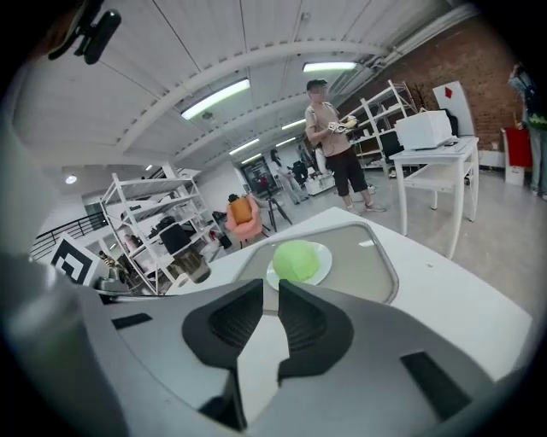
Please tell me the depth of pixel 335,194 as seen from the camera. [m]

About 2.94 meters from the camera.

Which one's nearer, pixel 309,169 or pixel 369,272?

Pixel 369,272 is nearer the lens.

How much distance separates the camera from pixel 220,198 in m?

Roughly 5.38 meters from the viewpoint.

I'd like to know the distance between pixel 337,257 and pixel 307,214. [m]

Straight line: 2.39 meters.

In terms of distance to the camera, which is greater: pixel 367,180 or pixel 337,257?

Pixel 367,180, it's more distant.

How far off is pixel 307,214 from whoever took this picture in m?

Approximately 2.58 meters.

